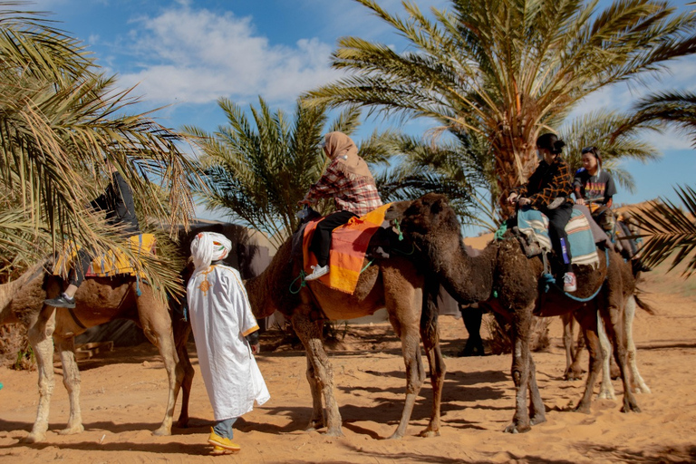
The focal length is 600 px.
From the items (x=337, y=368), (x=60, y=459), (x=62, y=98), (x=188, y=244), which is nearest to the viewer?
(x=62, y=98)

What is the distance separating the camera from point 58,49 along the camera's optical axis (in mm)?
5492

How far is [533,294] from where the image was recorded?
19.0ft

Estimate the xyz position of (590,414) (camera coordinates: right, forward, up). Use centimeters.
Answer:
(256, 628, -193)

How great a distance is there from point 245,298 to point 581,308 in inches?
163

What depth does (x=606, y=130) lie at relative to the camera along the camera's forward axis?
40.4ft

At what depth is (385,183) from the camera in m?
13.3

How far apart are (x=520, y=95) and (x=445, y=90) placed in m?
1.47

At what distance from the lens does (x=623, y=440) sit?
5168 millimetres

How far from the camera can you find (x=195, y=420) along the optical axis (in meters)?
6.88

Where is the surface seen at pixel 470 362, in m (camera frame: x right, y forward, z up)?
(2.18, 10.58, -2.31)

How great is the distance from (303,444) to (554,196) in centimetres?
352

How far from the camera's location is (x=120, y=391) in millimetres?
9406

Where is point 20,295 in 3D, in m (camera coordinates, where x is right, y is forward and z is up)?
(-3.46, 6.29, -0.68)

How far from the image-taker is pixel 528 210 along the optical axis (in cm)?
608

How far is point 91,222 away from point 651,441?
5175mm

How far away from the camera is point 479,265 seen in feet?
18.6

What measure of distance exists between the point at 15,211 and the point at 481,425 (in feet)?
15.8

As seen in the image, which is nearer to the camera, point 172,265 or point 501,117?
point 172,265

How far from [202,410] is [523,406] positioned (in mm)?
3852

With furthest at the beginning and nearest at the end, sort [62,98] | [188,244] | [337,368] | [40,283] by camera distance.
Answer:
1. [188,244]
2. [337,368]
3. [40,283]
4. [62,98]

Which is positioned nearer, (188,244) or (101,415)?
(101,415)

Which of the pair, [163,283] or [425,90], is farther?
[425,90]
